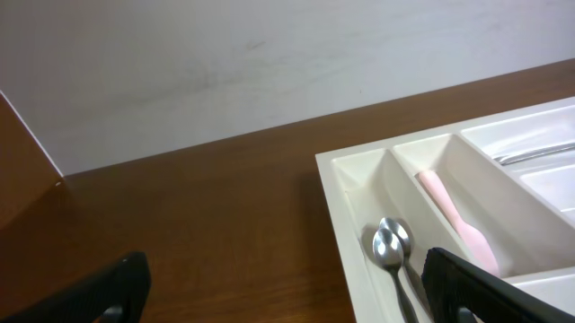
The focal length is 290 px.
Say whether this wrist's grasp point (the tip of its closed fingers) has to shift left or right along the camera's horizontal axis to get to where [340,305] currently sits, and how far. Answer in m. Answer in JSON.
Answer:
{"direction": "right", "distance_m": 0.047}

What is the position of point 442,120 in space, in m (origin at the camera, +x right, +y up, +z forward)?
(0.256, 0.069, 0.482)

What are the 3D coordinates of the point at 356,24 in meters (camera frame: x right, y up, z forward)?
(0.123, 0.249, 0.524)

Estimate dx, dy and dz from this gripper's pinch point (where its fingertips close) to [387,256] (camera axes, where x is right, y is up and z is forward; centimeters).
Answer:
(9.3, -5.4, 17.5)

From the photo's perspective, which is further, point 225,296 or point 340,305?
point 225,296

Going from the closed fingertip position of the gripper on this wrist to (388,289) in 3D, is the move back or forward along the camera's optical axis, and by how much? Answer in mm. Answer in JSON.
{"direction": "forward", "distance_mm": 162}

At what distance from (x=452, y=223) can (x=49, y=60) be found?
0.718 metres

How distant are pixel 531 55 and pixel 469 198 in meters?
0.445

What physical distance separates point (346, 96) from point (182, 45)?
0.327 metres

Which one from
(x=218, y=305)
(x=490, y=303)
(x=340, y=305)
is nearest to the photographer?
(x=490, y=303)

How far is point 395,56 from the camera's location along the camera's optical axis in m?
0.553

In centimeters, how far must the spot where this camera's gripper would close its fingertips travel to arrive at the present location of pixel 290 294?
20.4

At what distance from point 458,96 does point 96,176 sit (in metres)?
0.750

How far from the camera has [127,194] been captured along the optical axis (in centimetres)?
52.3

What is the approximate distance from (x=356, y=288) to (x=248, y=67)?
17.99 inches

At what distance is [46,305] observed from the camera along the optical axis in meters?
0.060

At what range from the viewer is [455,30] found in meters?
0.534

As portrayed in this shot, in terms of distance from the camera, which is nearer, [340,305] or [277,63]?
[340,305]

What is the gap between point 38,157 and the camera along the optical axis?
0.623 meters

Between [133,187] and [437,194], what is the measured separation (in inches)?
19.89

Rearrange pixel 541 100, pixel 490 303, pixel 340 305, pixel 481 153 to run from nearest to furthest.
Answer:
pixel 490 303 → pixel 340 305 → pixel 481 153 → pixel 541 100

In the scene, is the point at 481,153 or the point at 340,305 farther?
the point at 481,153

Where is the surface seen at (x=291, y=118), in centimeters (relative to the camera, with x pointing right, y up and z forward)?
(0.7, 9.1, 61.1)

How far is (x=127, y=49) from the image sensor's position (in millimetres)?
539

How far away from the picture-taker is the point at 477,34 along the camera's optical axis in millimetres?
539

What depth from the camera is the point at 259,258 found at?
1.062 ft

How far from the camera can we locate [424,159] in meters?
0.368
